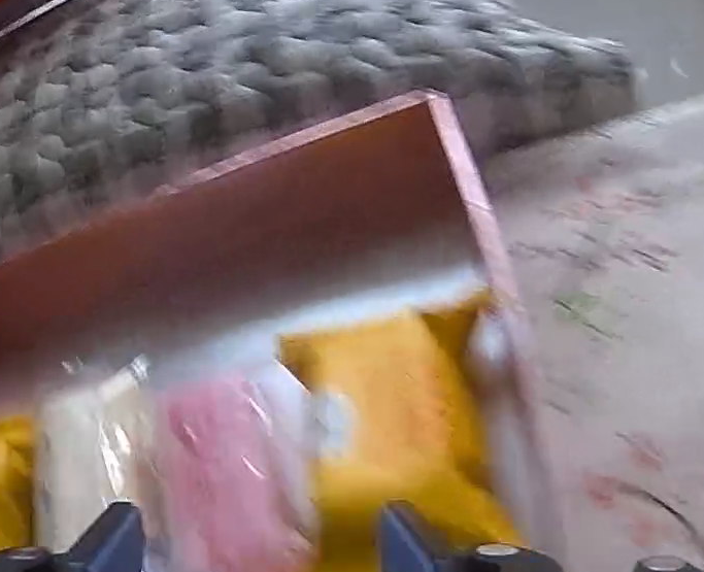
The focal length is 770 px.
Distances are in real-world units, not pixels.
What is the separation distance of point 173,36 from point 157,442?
0.190 metres

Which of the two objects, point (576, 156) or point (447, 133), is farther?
point (576, 156)

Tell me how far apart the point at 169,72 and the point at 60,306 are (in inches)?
4.63

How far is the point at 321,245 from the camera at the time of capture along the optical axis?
0.313m

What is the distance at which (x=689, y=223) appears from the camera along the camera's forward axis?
26.7 cm

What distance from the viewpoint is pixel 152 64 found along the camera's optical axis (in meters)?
0.334

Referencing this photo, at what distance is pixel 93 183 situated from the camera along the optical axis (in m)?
0.325

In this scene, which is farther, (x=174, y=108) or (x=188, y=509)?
(x=174, y=108)

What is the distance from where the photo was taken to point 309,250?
315 mm

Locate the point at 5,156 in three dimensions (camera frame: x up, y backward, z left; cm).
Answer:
(6.4, -33.6, 16.3)

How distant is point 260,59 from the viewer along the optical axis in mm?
316

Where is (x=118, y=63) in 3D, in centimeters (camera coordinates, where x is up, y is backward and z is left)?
(10.7, -34.3, 10.8)

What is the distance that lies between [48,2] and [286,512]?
1.097 feet

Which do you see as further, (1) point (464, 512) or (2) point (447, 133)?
(2) point (447, 133)

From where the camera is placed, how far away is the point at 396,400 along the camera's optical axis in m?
0.204

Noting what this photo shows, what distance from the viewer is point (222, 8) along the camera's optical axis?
13.38 inches

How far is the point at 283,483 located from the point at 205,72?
0.613 feet

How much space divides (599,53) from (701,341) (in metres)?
0.147

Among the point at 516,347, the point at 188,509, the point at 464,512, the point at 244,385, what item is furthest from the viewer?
the point at 244,385

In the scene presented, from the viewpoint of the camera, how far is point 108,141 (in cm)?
32.4

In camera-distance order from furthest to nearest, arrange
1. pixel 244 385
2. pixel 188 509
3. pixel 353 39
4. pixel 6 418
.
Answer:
pixel 353 39, pixel 6 418, pixel 244 385, pixel 188 509

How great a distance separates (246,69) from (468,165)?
117 mm

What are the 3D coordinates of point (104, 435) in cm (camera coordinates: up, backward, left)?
(-5.3, -26.0, 8.8)
